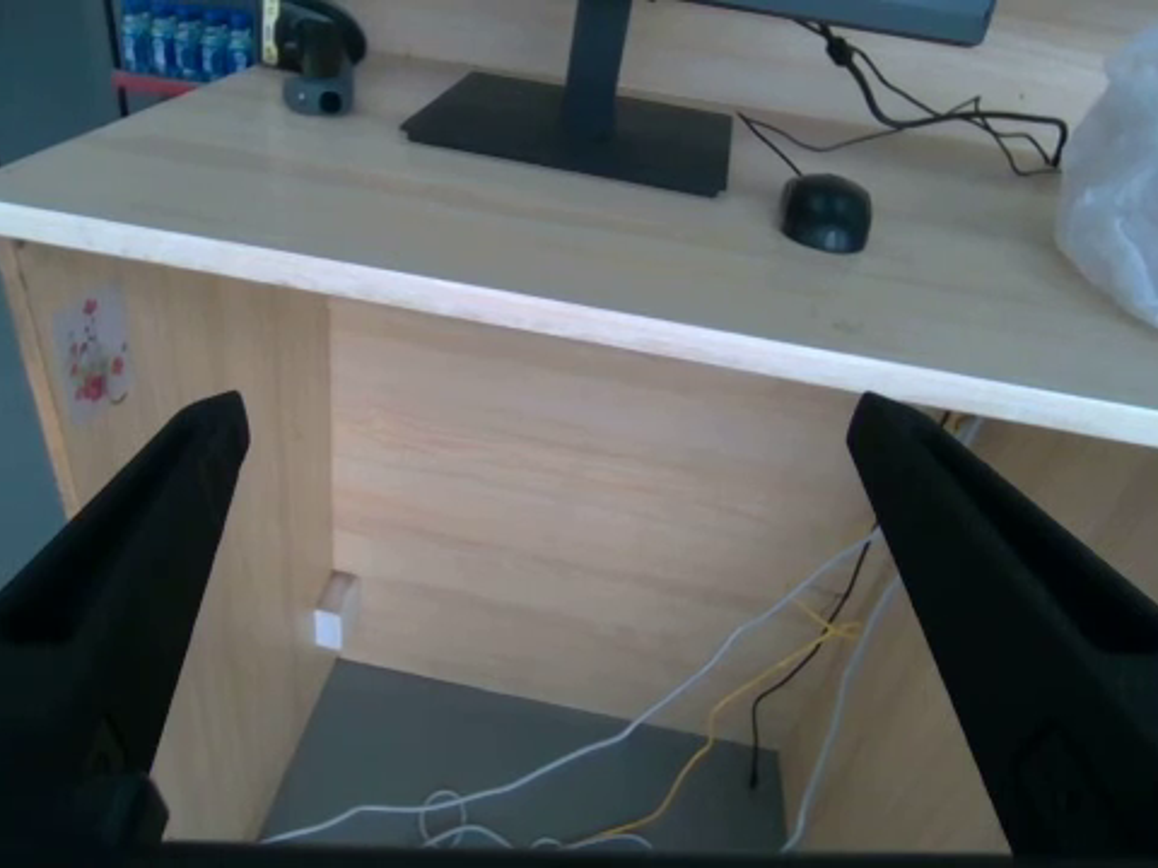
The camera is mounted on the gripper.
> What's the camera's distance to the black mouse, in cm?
44.9 cm
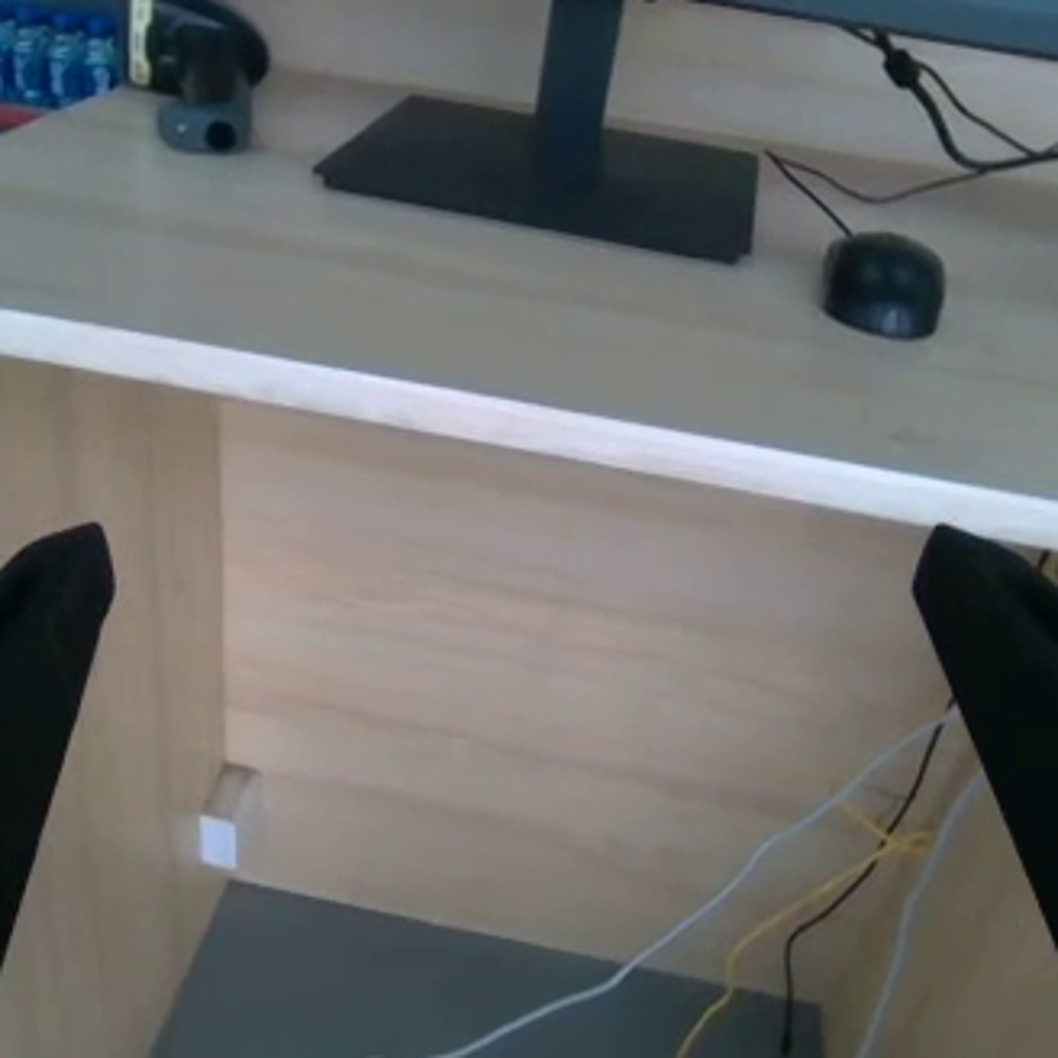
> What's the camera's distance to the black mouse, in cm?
44.8 cm
